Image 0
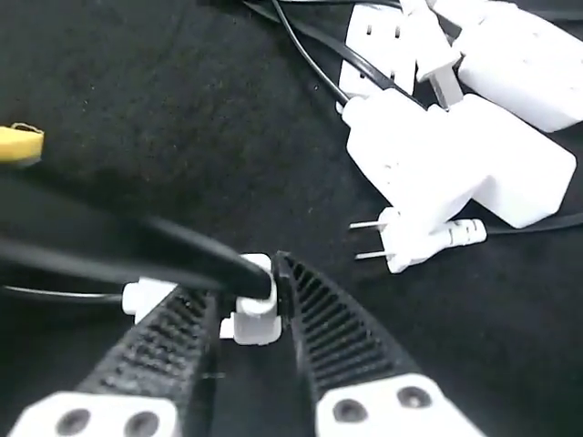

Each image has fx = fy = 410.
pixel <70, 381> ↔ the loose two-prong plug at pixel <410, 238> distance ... 142mm
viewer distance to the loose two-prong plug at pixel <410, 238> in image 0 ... 157mm
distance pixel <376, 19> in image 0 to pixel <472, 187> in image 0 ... 86mm
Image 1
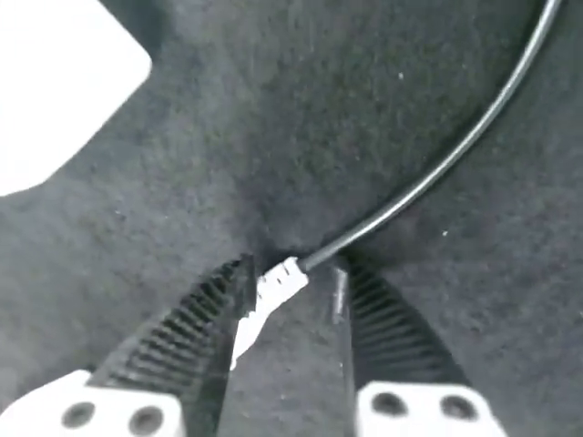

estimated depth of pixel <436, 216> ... 111mm
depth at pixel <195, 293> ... 108mm
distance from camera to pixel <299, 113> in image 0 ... 186mm
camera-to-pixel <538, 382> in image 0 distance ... 145mm
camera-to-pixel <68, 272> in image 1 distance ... 141mm
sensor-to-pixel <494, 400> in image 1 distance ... 133mm
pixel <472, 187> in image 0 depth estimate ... 144mm
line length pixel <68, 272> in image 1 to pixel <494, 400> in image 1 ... 146mm
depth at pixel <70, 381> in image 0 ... 161mm
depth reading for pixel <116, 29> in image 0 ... 210mm
